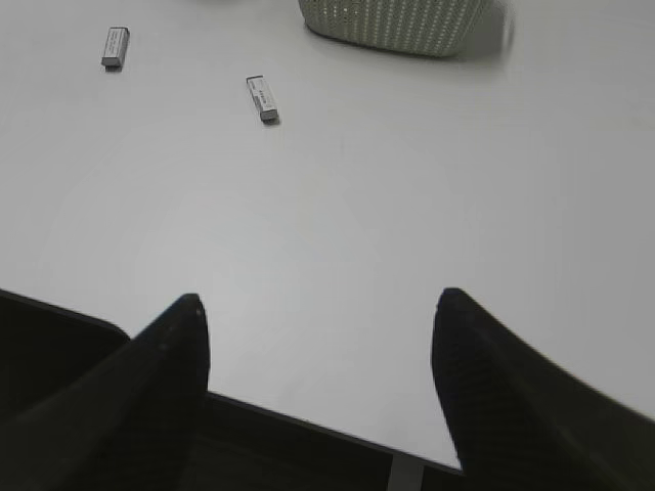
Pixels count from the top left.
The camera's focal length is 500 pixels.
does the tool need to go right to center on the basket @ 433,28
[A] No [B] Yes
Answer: [B]
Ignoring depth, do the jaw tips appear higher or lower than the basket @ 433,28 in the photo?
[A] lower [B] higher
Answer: [A]
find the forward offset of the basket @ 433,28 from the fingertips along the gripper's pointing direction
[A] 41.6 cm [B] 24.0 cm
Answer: [A]
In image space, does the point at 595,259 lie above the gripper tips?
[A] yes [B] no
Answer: [A]
